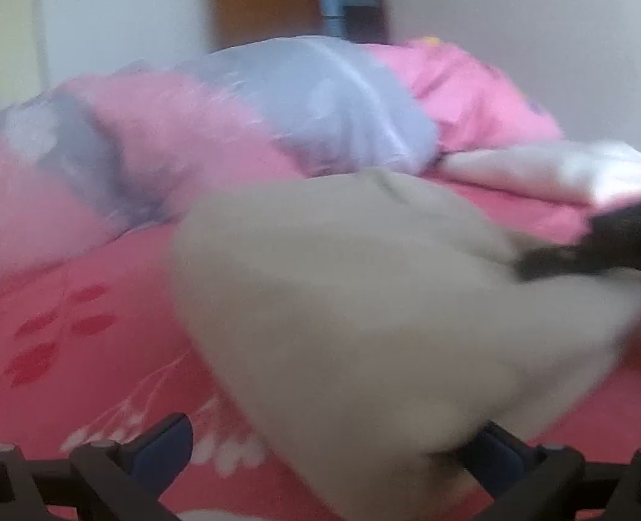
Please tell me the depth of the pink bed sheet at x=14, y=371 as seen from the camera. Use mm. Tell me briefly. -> The pink bed sheet at x=14, y=371 is at a depth of 292mm.
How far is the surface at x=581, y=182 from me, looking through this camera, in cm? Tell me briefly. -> Along the camera's viewing axis, the surface at x=581, y=182 is 52.5cm out.
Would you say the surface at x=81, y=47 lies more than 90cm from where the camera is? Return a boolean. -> true
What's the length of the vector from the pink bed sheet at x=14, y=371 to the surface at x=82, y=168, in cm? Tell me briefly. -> The straight-line distance between the pink bed sheet at x=14, y=371 and the surface at x=82, y=168 is 36.2cm.
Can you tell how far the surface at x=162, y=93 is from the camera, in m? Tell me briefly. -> Along the camera's viewing axis, the surface at x=162, y=93 is 0.591m out.
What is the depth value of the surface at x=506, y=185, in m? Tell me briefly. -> The estimated depth of the surface at x=506, y=185 from the camera is 0.635m.
